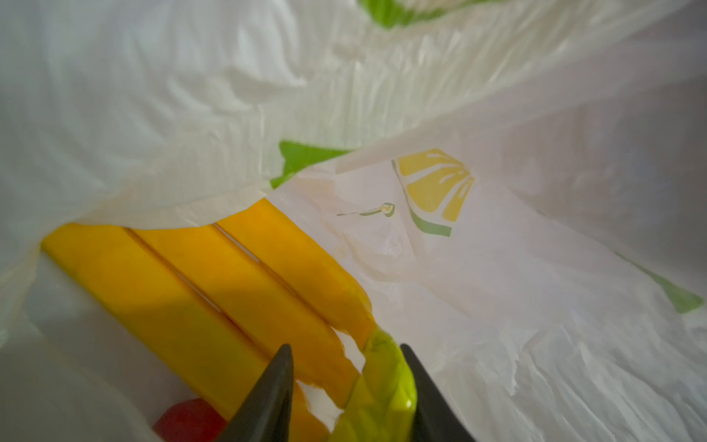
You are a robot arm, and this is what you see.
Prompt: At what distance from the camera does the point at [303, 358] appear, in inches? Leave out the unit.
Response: 4.8

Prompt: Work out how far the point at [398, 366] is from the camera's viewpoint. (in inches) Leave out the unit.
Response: 3.0

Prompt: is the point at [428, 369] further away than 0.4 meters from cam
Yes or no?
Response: no

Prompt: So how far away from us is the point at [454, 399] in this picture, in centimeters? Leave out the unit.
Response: 18.9

